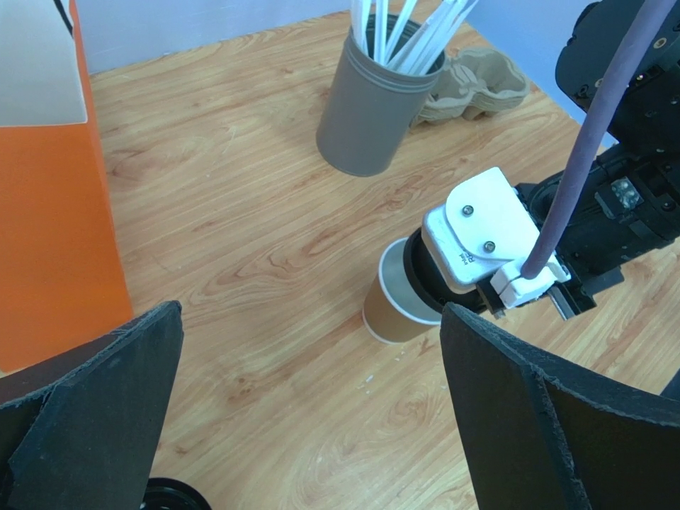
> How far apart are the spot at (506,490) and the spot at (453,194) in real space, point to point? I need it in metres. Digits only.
0.149
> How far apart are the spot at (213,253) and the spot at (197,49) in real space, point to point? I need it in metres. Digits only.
0.326
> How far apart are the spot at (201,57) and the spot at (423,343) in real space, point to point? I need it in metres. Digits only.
0.476
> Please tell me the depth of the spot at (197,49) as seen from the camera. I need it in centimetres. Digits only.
62.6
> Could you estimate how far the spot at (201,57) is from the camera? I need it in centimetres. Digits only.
61.9
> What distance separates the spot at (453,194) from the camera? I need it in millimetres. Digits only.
225
